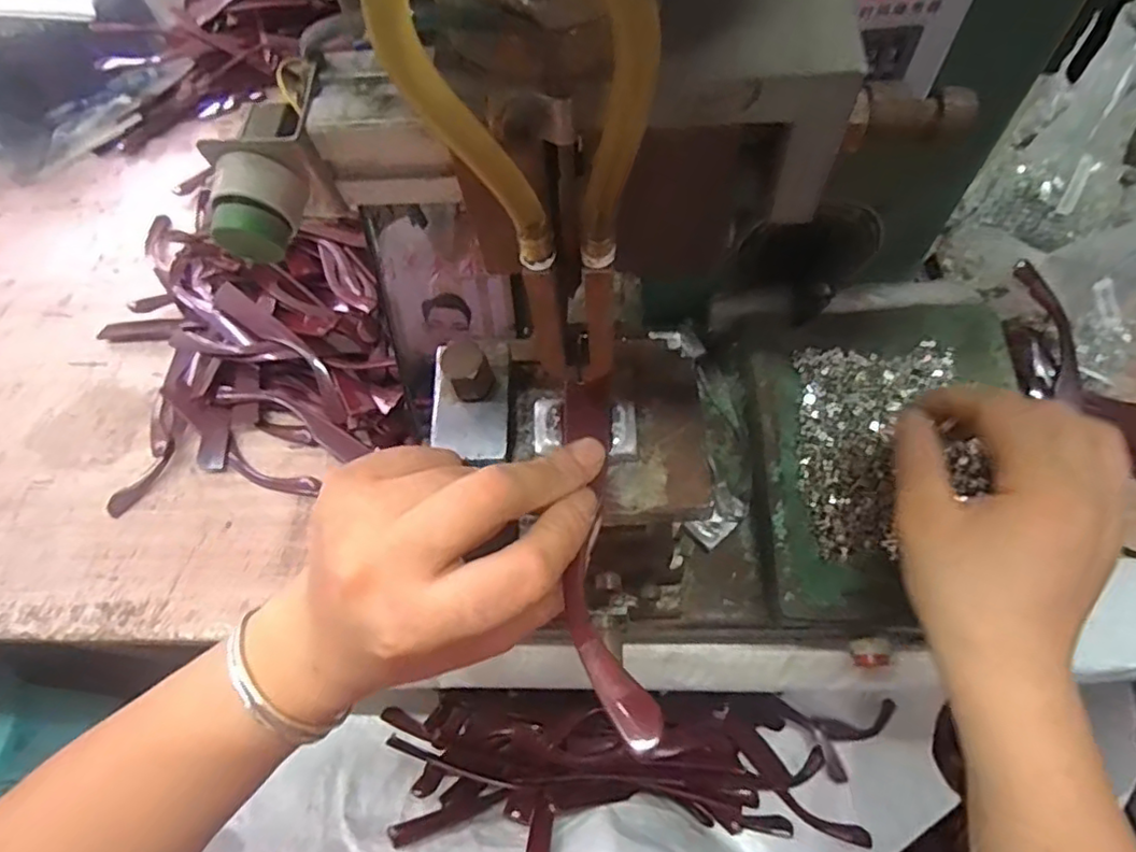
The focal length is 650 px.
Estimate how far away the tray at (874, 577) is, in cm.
39.6
